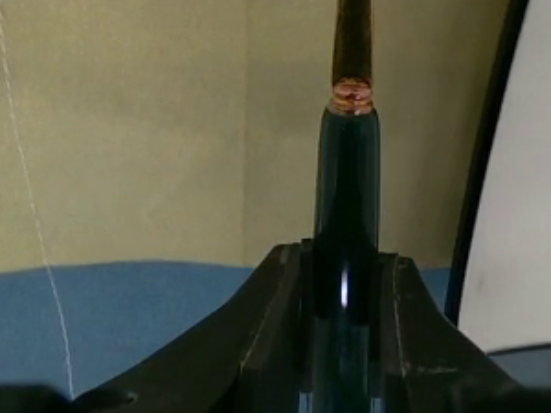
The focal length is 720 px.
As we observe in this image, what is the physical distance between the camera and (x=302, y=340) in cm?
12.5

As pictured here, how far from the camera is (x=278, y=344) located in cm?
9.8

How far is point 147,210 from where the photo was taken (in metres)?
0.184

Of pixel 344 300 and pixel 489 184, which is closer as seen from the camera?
pixel 344 300

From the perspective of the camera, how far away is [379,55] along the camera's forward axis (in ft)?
0.520

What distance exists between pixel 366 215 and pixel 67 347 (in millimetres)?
112

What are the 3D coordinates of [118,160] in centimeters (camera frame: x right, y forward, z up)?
(-3.6, 17.6, 1.1)

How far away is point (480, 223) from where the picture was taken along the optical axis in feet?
0.602

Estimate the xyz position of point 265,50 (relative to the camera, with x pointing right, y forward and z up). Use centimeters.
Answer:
(-0.2, 15.9, 3.4)

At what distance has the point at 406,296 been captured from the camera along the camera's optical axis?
0.374 ft

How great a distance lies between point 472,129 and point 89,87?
0.088 meters

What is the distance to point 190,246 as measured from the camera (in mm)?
190

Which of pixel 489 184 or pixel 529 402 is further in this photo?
pixel 489 184

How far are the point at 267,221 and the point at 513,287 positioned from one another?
71 mm

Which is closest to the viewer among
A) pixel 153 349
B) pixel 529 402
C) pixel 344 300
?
pixel 529 402

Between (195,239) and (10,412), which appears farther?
(195,239)

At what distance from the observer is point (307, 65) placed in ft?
0.526

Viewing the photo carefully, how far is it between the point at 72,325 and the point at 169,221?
0.045 meters

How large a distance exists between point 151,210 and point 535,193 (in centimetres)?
9.7

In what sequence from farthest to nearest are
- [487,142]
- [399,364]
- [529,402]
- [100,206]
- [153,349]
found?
1. [153,349]
2. [100,206]
3. [487,142]
4. [399,364]
5. [529,402]

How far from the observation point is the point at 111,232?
187 mm

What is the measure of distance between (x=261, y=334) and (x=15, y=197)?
0.342 ft

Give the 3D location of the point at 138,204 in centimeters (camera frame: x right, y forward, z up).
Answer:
(-3.3, 18.3, 0.1)
